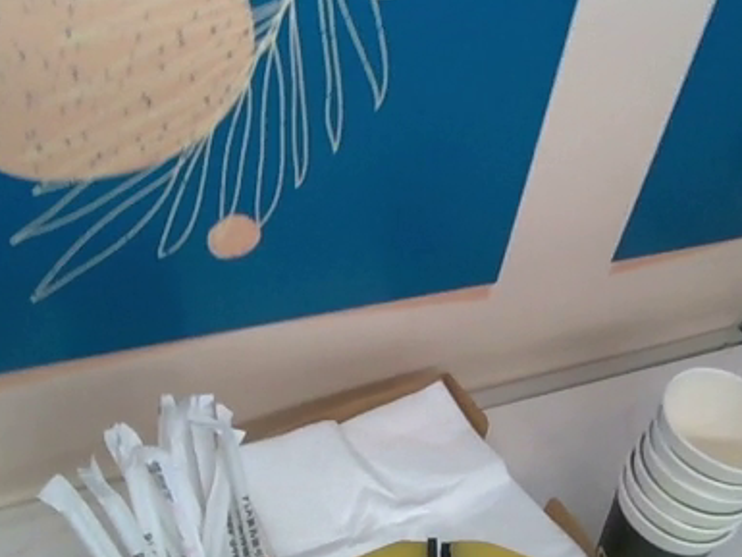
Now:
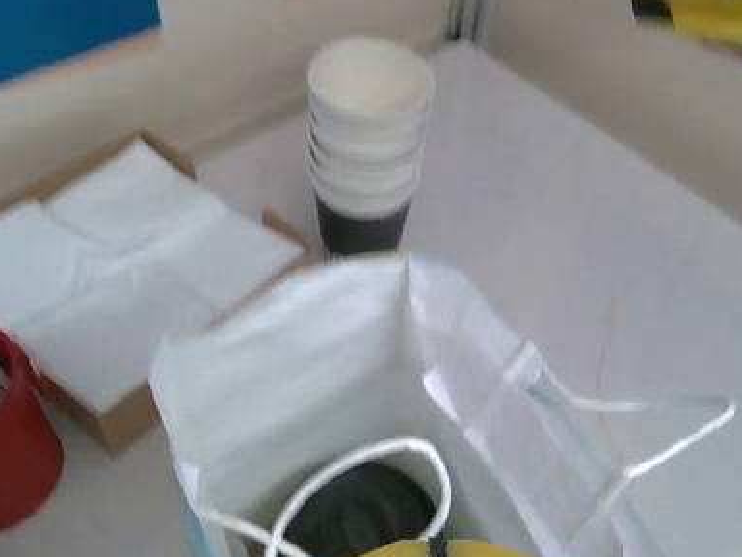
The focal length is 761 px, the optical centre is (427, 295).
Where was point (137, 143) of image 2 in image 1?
[438, 384]
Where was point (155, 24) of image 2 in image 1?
[491, 282]
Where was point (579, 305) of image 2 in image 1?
out of view
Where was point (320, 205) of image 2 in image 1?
[618, 518]
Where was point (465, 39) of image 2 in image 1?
out of view
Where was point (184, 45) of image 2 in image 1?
[507, 301]
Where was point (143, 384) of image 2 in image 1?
out of view
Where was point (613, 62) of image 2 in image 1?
out of view
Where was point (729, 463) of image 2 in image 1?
out of view
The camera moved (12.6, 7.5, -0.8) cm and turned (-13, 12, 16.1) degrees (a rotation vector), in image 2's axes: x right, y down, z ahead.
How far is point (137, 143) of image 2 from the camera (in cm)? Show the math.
In image 1: (438, 384)
Lens distortion: small
With the camera's turn undone = (438, 384) rotated by (13, -12, -16.1) degrees = (279, 228)
Shift in x = 279 − 137 = 142 px
Pixels from centre = 279 − 427 = -148 px
Depth = (focal length × move right − pixels from centre × move ahead) / shift = (761 × 12.6 − (-148) × (-0.8)) / 142 = (9588.6 − 118.4) / 142 = 9470.2 / 142 = 66.7 cm
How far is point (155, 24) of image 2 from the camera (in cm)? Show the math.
In image 1: (491, 282)
Lens distortion: small
With the camera's turn undone = (491, 282) rotated by (13, -12, -16.1) degrees = (301, 111)
Shift in x = 301 − 155 = 146 px
Pixels from centre = 301 − 427 = -126 px
Depth = (focal length × move right − pixels from centre × move ahead) / shift = (761 × 12.6 − (-126) × (-0.8)) / 146 = (9588.6 − 100.8) / 146 = 9487.8 / 146 = 65.0 cm
